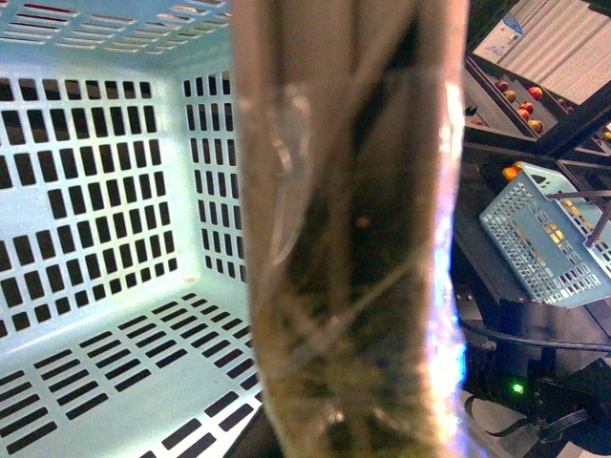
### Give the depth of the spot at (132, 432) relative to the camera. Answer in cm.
23.6

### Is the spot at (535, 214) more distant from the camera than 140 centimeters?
Nope.

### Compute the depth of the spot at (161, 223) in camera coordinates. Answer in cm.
34.8

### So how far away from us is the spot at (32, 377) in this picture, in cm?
26.9

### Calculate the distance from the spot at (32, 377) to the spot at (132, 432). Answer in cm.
9.5

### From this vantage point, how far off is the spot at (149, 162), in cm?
32.4

